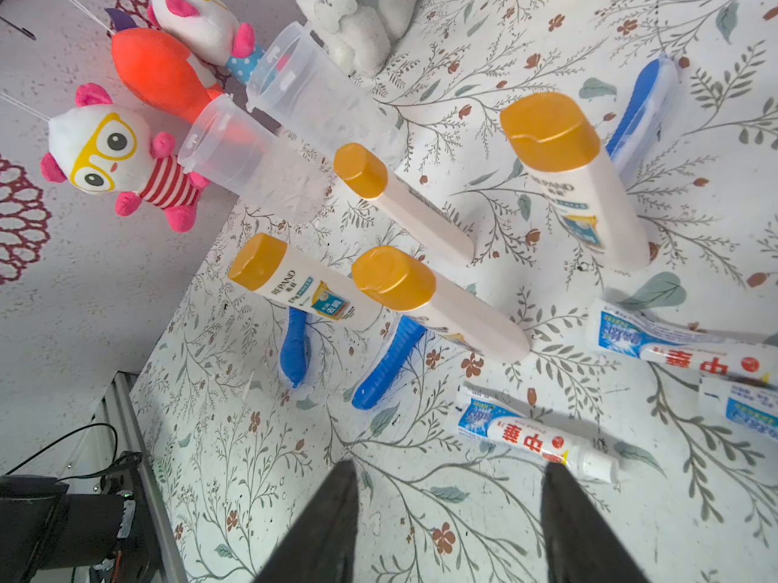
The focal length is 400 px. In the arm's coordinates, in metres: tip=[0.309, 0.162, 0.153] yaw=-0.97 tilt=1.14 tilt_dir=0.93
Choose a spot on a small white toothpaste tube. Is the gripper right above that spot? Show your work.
Small white toothpaste tube: pixel (539, 443)
Spot straight below the gripper: (623, 511)
Gap right in the image ≈ -0.031 m
Gap up in the image ≈ 0.030 m
Image right, in the arm's axes = (cos(yaw), sin(yaw)) = (cos(-0.97), sin(-0.97)) = (0.565, -0.825)
Image up, in the arm's axes = (-sin(yaw), cos(yaw)) = (0.825, 0.565)
Move = gap right × image right + gap up × image up = -0.031 × (0.565, -0.825) + 0.030 × (0.825, 0.565) = (0.007, 0.043) m
New position = tip + move = (0.309, 0.162) + (0.007, 0.043) = (0.316, 0.205) m
Distance to move = √(0.007² + 0.043²) = 0.044 m
Lined up (within 0.02 m)? 0.044 ≥ 0.02, so no
